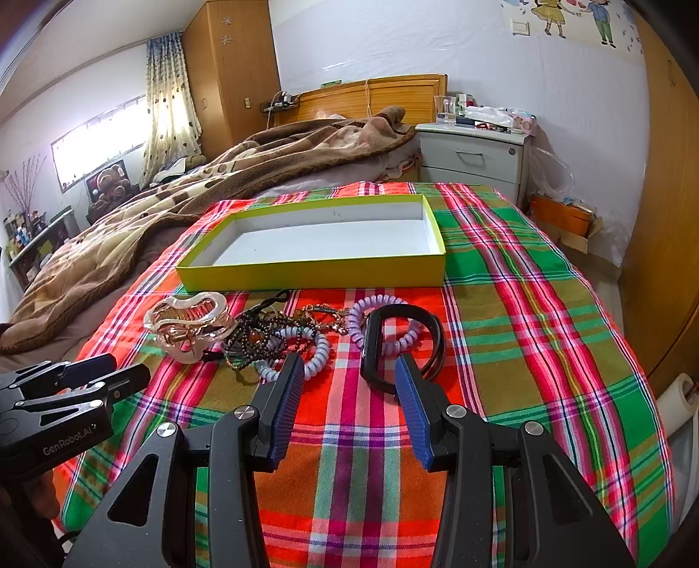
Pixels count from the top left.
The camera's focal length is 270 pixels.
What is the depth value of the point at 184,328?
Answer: 18.2 centimetres.
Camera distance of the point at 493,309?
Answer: 20.0 centimetres.
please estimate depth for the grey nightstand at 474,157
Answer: 76.5 centimetres.
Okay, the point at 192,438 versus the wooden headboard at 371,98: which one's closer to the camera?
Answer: The point at 192,438.
